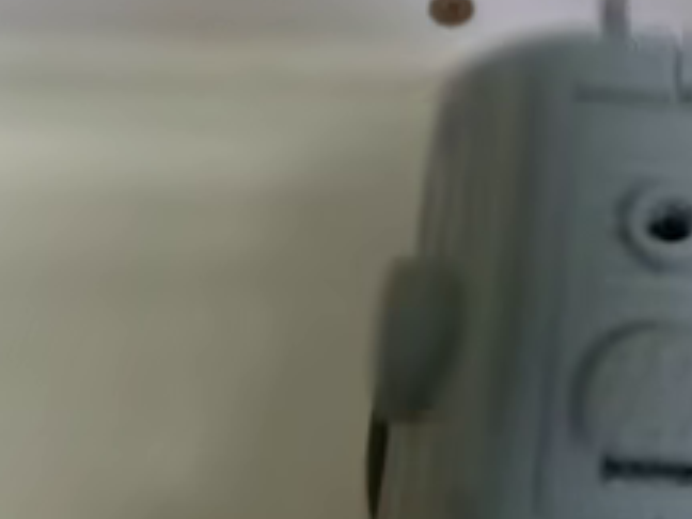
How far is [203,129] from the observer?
0.182 meters

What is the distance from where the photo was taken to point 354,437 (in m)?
0.152

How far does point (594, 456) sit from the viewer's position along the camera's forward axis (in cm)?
7.6

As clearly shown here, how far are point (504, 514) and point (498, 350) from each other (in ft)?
0.045

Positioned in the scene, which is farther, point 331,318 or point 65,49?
point 65,49

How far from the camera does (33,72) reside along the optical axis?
0.192 m

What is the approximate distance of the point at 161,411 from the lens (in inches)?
6.22

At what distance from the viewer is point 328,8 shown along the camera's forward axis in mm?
191

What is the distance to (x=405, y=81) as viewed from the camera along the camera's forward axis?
18.1 cm

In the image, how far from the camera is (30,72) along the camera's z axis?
0.629ft

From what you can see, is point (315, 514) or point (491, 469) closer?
point (491, 469)

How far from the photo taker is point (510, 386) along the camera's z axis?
0.267 feet

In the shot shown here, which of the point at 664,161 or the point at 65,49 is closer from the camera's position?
the point at 664,161

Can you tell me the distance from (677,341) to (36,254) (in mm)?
120

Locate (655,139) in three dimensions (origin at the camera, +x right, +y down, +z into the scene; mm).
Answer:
(27, -11, 89)

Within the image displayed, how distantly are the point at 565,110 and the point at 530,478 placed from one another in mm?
33

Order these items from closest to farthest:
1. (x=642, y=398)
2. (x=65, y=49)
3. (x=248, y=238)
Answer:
(x=642, y=398), (x=248, y=238), (x=65, y=49)

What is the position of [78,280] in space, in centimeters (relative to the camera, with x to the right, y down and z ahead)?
(-3.9, 0.4, 17.1)

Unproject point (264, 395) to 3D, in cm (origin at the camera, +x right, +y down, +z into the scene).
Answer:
(-1.1, 2.0, 15.7)

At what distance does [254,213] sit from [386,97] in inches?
1.17

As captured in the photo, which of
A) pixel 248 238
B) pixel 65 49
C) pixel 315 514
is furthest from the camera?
pixel 65 49

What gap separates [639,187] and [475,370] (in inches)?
0.82
